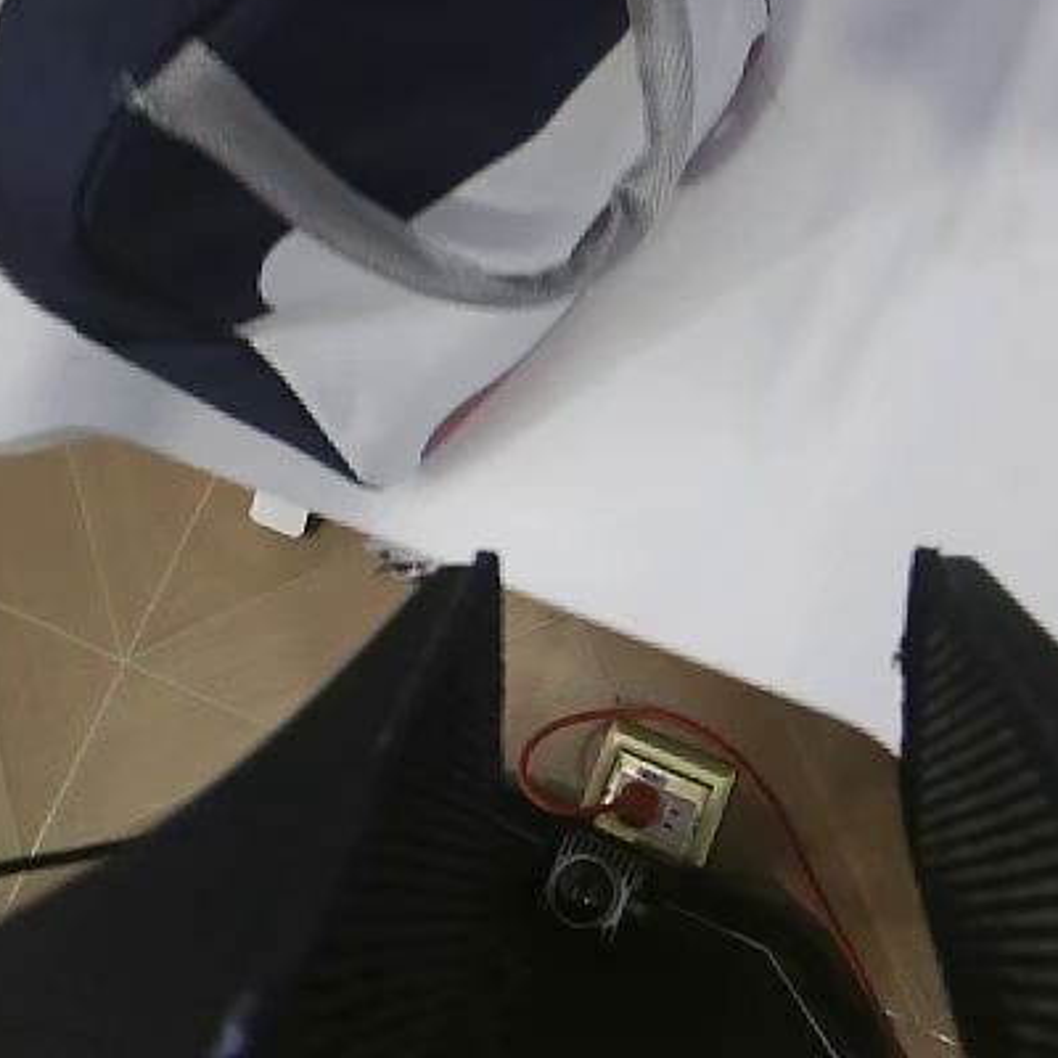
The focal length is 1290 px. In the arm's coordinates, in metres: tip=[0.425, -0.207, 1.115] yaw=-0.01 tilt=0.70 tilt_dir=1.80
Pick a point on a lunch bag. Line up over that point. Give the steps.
Lunch bag: pixel (355, 27)
Going straight down, the gripper lands at: (867, 692)
Offset right in the picture ≈ -0.103 m
Offset up in the picture ≈ 0.149 m
Picture right, in the arm's axes = (cos(yaw), sin(yaw)) = (cos(-0.01), sin(-0.01)) = (1.000, -0.010)
Picture up, in the arm's axes = (-sin(yaw), cos(yaw)) = (0.010, 1.000)
Move = offset right * picture right + offset up * picture up = -0.103 * (1.000, -0.010) + 0.149 * (0.010, 1.000) = (-0.102, 0.150) m
Target = tip + move = (0.425, -0.207) + (-0.102, 0.150) = (0.323, -0.057) m
Distance to move = sqrt((-0.102)^2 + 0.150^2) = 0.181 m
Lined up to begin with (within 0.02 m)? 0.181 >= 0.02, so no
